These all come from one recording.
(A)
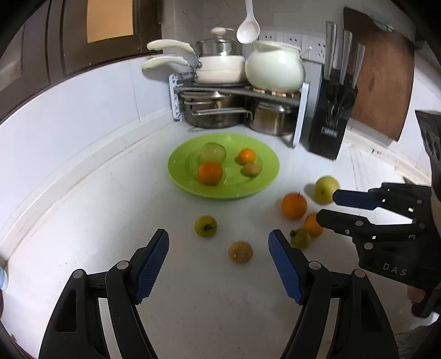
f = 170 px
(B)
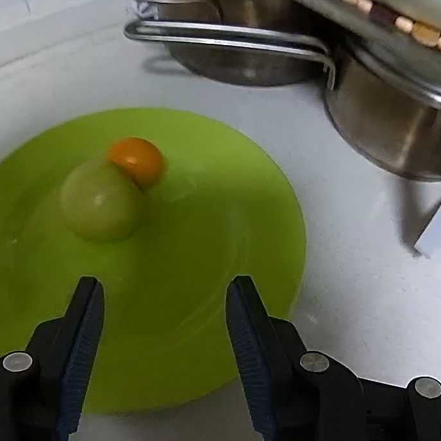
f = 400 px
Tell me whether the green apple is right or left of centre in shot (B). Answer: Left.
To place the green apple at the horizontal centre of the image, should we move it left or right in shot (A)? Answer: Left.
